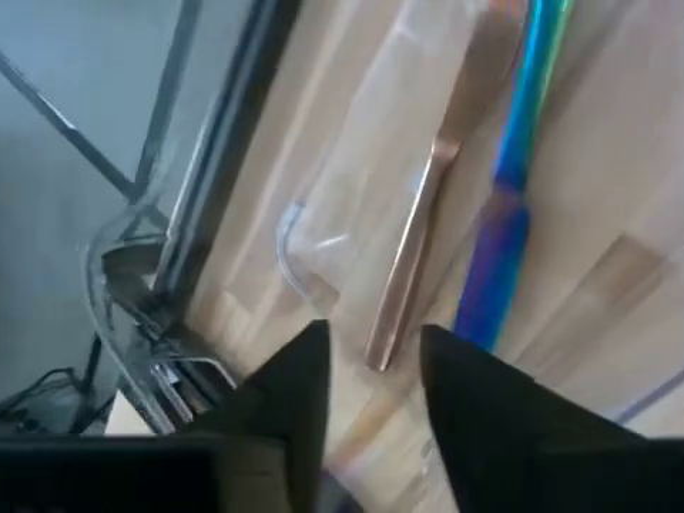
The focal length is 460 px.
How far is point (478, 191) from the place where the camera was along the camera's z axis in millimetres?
200

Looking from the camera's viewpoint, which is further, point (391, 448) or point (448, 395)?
point (391, 448)

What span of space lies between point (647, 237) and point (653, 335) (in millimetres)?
37

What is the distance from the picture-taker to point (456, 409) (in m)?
0.08

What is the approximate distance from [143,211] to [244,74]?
0.13 meters

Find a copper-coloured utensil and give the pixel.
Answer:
[422,230]

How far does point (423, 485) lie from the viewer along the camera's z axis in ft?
0.78

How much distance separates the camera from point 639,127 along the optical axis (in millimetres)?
166

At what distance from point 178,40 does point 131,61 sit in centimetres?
24.1

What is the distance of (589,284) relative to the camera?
0.18m

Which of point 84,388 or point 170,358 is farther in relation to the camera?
point 84,388

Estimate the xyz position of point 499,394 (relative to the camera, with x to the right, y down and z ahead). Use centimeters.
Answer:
(2.4, 2.1, 7.1)

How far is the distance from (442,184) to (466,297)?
51mm

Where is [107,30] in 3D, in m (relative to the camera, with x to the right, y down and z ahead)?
(-0.800, -0.771, 1.551)

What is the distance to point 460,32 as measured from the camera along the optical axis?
19.3 cm

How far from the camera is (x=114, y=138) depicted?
161.6 cm

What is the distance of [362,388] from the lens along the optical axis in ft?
0.81

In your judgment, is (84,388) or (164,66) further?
(84,388)
